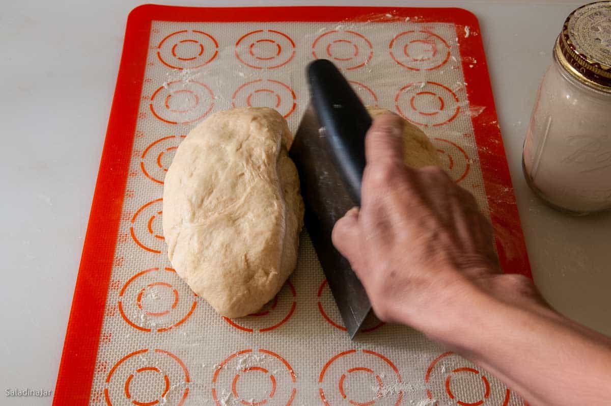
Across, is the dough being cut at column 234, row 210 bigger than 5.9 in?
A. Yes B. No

B.

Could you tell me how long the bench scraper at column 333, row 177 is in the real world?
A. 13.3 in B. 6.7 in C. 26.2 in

B.

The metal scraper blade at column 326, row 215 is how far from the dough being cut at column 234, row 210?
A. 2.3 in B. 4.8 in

A.

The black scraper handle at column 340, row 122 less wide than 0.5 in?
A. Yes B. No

B.

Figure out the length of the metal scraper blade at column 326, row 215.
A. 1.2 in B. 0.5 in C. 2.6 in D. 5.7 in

D.

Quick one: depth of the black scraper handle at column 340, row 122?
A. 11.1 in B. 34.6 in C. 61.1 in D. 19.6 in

D.

